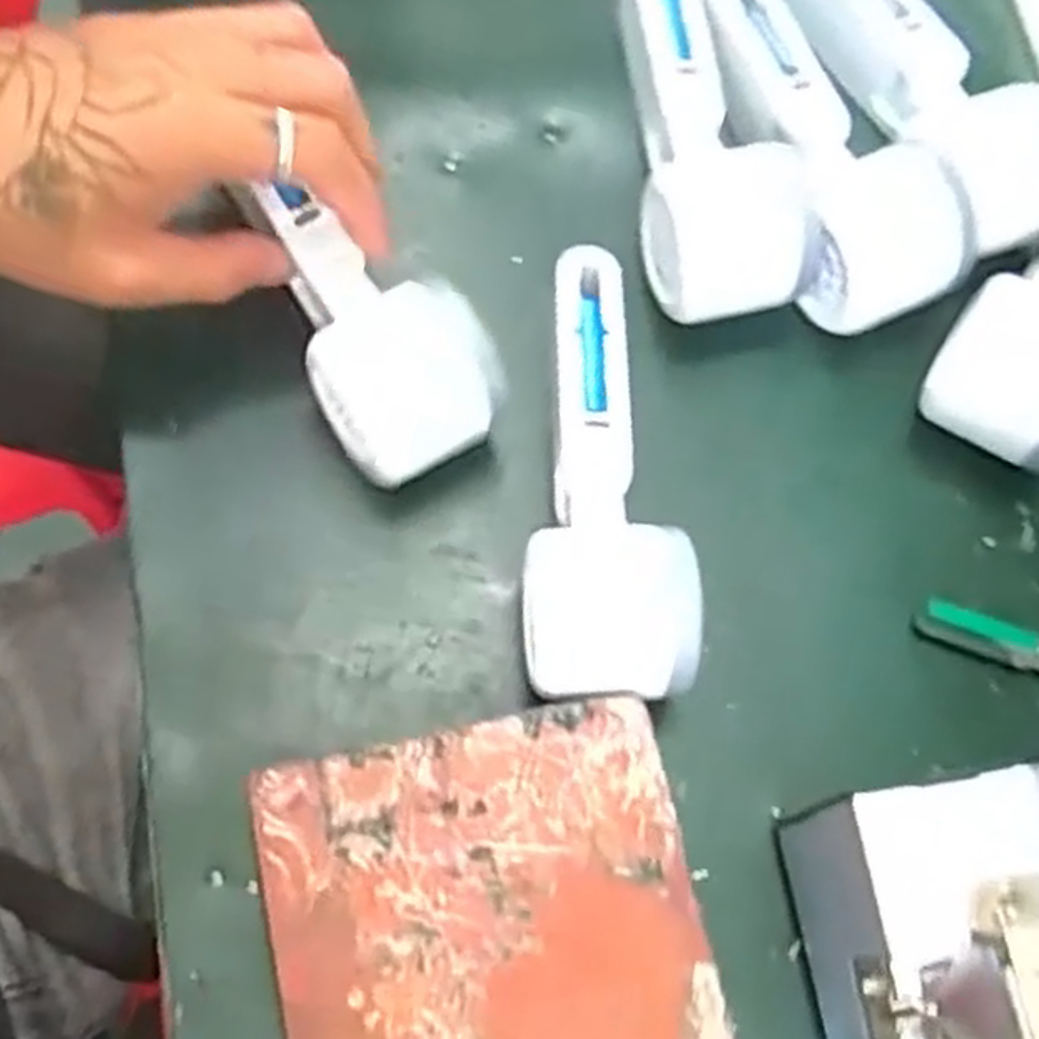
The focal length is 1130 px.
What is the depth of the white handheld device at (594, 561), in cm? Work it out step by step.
Opposite edges: (606, 250), (606, 697)
Actual size ≈ 16.1 cm
Apparent size = 697 − 250 = 447 px
Distance = focal length × actual size / apparent size = 1130 × 16.1 / 447 = 40.7 cm
